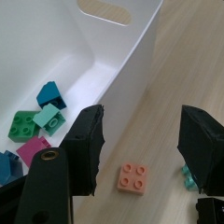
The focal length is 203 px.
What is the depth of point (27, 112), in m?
0.279
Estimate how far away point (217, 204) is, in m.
0.212
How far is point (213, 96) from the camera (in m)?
0.319
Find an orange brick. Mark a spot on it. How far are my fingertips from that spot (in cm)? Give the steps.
Where the fingertips would meet: at (142, 125), depth ≈ 11.4 cm
Orange brick: at (132, 178), depth ≈ 23.6 cm
Forward = object depth - fingertip depth = 23.6 - 11.4 = 12.2 cm
Right of the fingertips ≈ 0.0 cm
Down from the fingertips ≈ 7.0 cm
Distance = sqrt(forward^2 + right^2 + down^2) = sqrt(12.2^2 + 0.0^2 + 7.0^2) = 14.1 cm
